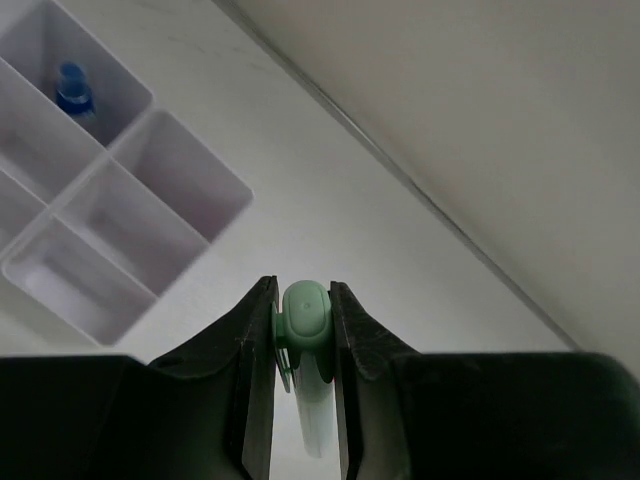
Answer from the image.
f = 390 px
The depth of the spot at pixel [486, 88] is 42.5 cm.
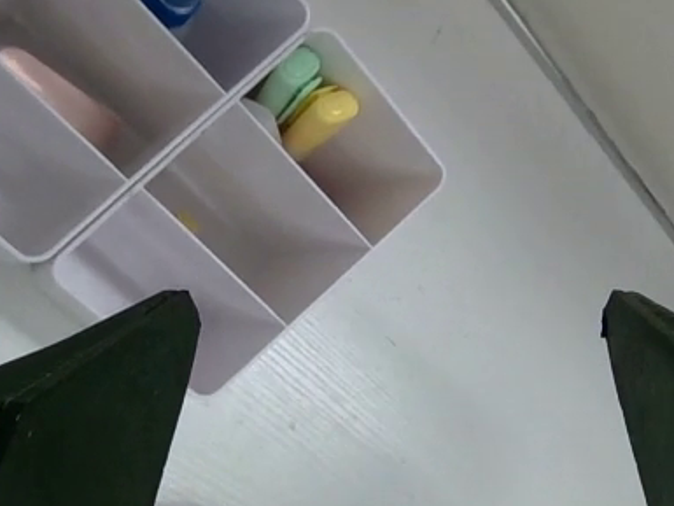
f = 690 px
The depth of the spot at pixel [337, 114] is 31.9 cm.
